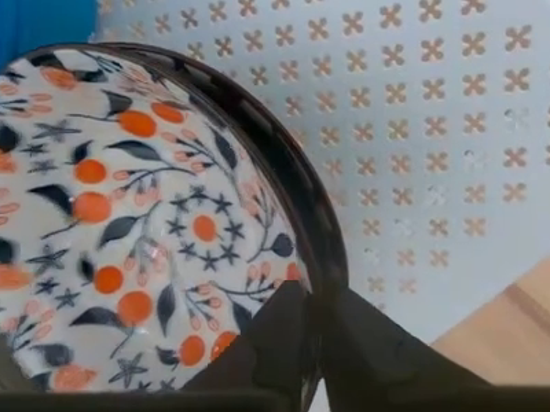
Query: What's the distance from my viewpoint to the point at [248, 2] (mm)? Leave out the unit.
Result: 149
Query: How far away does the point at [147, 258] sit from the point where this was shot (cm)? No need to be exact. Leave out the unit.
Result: 16
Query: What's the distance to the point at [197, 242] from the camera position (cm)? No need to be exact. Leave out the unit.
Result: 16
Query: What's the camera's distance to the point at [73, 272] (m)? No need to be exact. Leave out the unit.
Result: 0.16
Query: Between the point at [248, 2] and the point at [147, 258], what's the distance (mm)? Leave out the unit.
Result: 95
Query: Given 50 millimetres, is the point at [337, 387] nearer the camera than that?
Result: no
